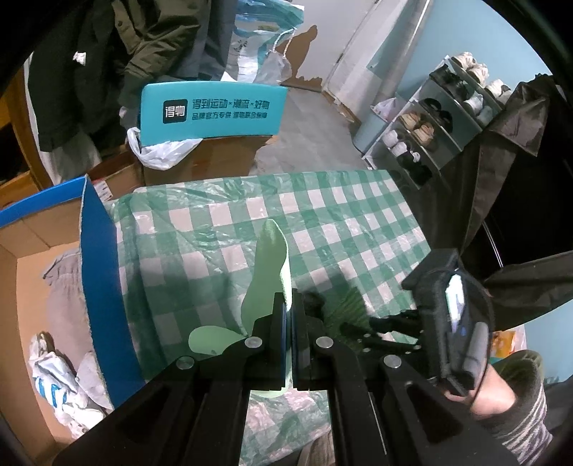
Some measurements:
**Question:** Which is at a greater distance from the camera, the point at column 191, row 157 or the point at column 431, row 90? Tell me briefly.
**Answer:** The farther one is the point at column 431, row 90.

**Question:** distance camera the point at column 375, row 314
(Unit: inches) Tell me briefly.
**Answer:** I'd estimate 13.4 inches.

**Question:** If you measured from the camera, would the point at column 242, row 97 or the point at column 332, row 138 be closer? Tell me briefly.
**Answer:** I'd say the point at column 242, row 97.

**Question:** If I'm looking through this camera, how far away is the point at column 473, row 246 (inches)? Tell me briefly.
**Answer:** Close to 24.6 inches.

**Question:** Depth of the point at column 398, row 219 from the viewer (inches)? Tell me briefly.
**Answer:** 18.1 inches.

